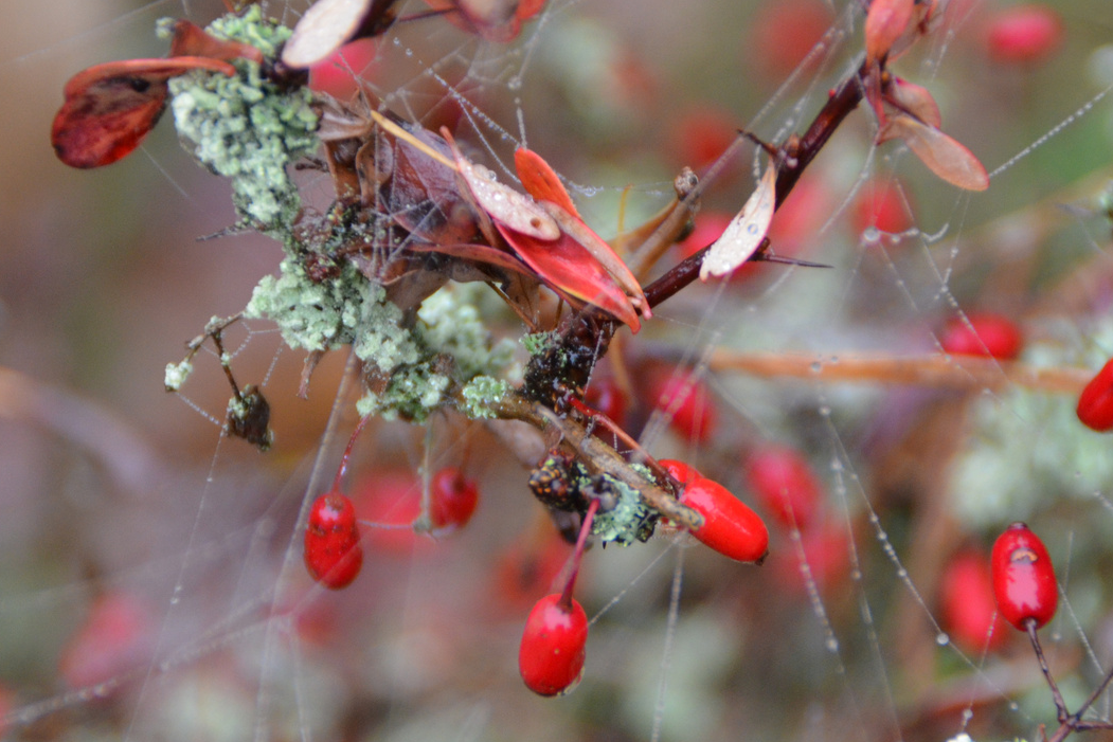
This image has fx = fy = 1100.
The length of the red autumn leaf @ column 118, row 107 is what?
0.015 m
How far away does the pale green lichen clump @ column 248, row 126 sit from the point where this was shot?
0.083 m
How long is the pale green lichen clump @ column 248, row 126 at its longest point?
0.017 m
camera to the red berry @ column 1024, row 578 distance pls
0.116 m
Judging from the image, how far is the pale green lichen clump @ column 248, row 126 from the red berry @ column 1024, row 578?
0.089 m
